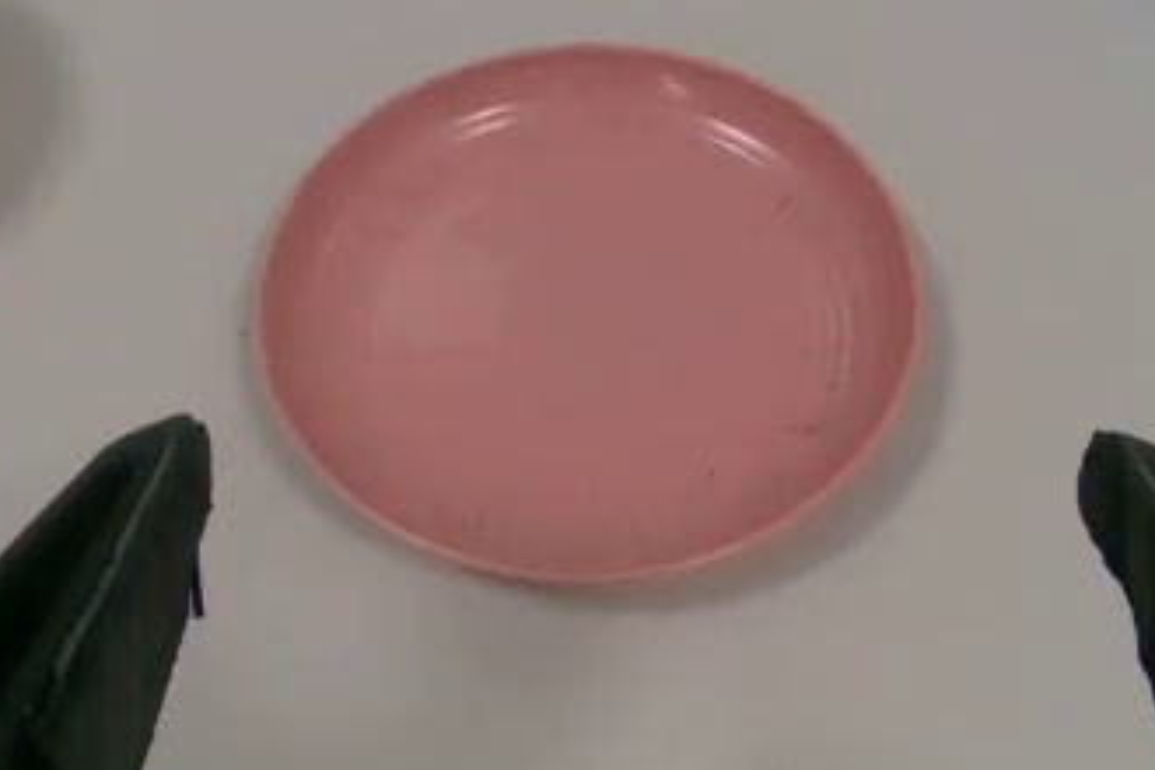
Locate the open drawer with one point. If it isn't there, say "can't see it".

can't see it

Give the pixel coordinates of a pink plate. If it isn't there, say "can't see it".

(589, 306)

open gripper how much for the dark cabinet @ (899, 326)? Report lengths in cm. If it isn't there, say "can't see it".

can't see it

